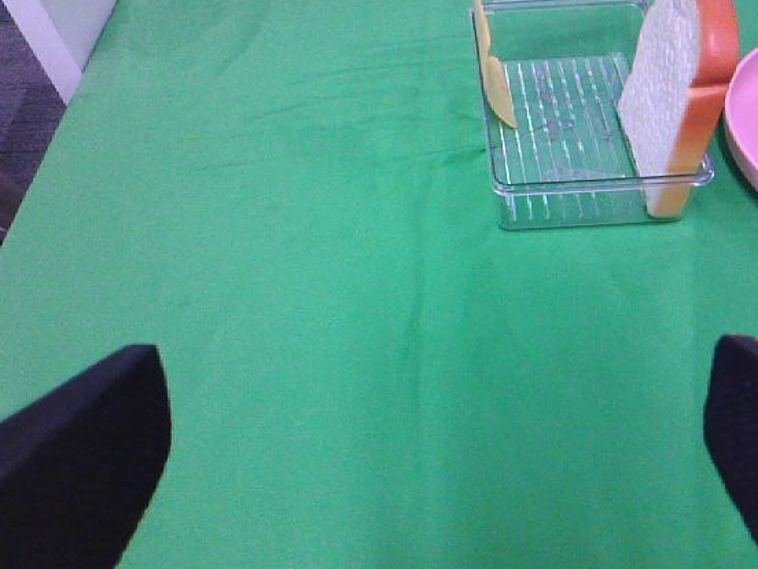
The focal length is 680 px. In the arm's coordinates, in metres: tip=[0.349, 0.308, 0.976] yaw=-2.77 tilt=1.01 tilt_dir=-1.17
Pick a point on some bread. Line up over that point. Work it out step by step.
Bread: at (684, 63)
Spot straight below the gripper: below the picture
Error right in the picture ≈ 0.133 m
Error up in the picture ≈ 0.242 m
Picture right, in the arm's axes = (cos(yaw), sin(yaw)) = (cos(-2.77), sin(-2.77)) = (-0.932, -0.363)
Picture up, in the arm's axes = (-sin(yaw), cos(yaw)) = (0.363, -0.932)
Move = error right × picture right + error up × picture up = 0.133 × (-0.932, -0.363) + 0.242 × (0.363, -0.932) = (-0.036, -0.274) m
Target = tip + move = (0.349, 0.308) + (-0.036, -0.274) = (0.313, 0.034) m
Distance to move = √((-0.036)² + (-0.274)²) = 0.276 m
Lined up before the move (within 0.02 m)? 0.276 ≥ 0.02, so no
